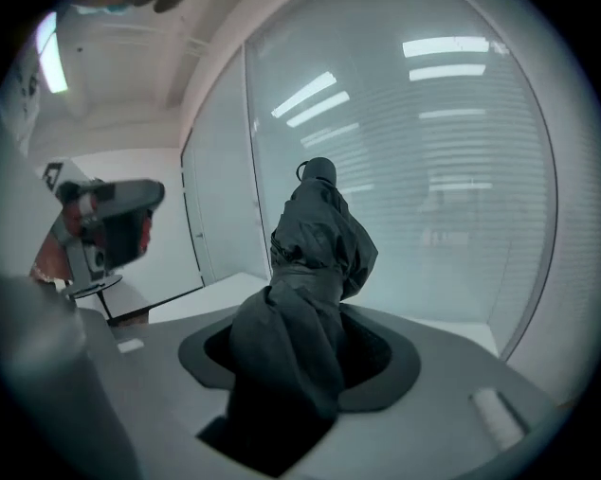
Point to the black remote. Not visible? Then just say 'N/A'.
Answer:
N/A
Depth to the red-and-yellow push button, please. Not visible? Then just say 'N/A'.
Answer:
N/A
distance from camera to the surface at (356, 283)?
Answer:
I'd say 10.5 centimetres.
